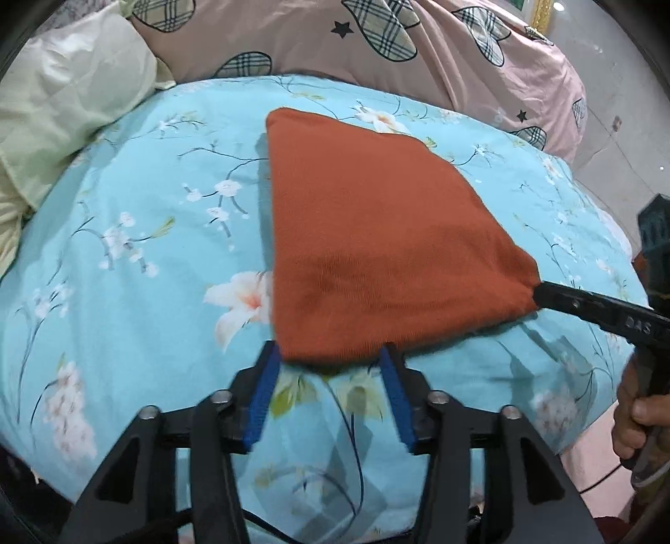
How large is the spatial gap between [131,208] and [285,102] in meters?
0.320

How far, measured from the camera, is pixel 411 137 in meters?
0.318

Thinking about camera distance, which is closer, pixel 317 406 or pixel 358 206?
pixel 317 406

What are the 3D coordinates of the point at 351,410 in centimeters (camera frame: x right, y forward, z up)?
(1.2, 13.2, -7.3)

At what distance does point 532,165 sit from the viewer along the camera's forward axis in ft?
1.478

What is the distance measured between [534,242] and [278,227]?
0.332 metres

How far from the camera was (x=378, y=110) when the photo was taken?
0.422 m

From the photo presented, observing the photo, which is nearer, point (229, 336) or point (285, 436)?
point (285, 436)

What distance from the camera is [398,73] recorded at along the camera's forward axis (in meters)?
0.432

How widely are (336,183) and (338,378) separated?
0.485 feet

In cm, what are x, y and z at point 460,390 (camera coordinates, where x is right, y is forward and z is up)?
(9.0, 15.1, -7.5)

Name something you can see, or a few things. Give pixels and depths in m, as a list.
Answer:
- folded rust-orange garment (376,234): 0.177 m
- blue floral bedspread (139,258): 0.164 m

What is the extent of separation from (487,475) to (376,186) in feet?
0.702

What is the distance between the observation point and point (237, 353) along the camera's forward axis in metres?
0.138

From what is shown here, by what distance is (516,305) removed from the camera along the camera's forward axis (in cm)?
18.2

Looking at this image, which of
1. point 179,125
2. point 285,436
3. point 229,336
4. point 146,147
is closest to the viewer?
point 285,436

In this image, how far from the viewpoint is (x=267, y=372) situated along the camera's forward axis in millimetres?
95

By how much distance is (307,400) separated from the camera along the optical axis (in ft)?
0.432
